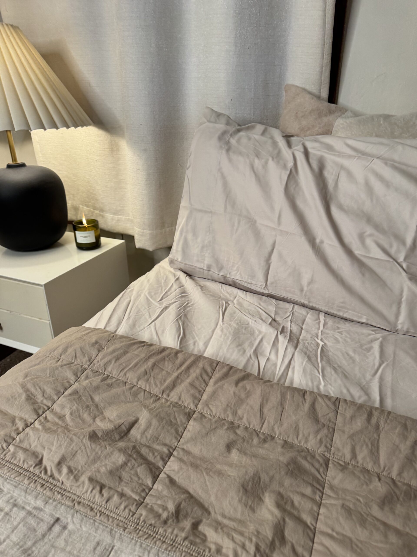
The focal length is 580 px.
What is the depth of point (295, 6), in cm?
137.4
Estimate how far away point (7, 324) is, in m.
1.523
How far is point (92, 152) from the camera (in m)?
1.694
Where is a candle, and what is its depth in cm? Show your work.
Pixel: (86, 233)
Endpoints: (83, 213), (91, 249)
Size in the image = √((91 - 83)² + (249 - 213)²) = 37 px
Real size ≈ 10.0 cm
Distance from the camera = focal length × real size / size in the image = 580 × 10.0 / 37 = 156.8 cm
